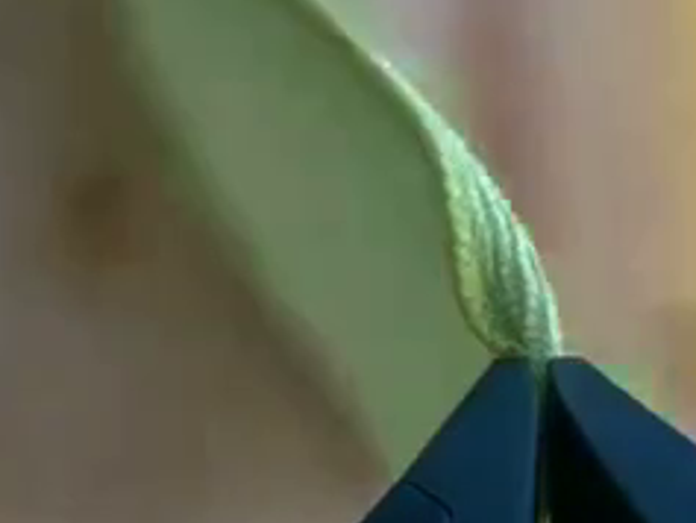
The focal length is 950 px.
Camera-to-surface at 600,462 range? [cm] Roughly is fine. Spell it out.

eight centimetres

Is the gap between the camera and the surface at 174,509 smaller than 20 centimetres? (Y/N)

N

Can you tell if the surface at 421,83 is closer to the camera than the surface at 10,309? (Y/N)

N

Using depth, how far is the surface at 10,309 from the surface at 421,83? [cm] Roughly is fine. Spell it out.

fifteen centimetres

Depth of the surface at 116,230 from the viewer? [cm] Roughly is fine. Spell it out.

twenty-eight centimetres

what depth is the surface at 133,365 at
[cm] Roughly is fine. Spell it out.

twenty-eight centimetres

Depth of the surface at 177,362 from the viewer? [cm] Roughly is fine. Spell it out.

twenty-eight centimetres

